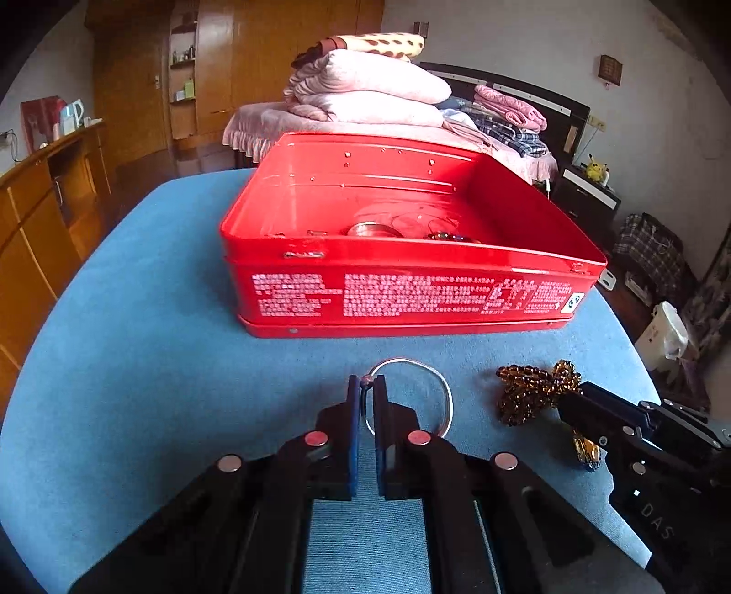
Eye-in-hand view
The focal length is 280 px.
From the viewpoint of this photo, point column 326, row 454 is 72 mm away.
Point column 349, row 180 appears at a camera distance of 308 mm.
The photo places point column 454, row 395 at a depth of 143 mm.
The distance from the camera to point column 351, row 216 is 263 mm.
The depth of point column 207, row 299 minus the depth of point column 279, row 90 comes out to -2204 mm.
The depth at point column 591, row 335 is 189 mm.
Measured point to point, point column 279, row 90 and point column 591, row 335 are 3580 mm apart.
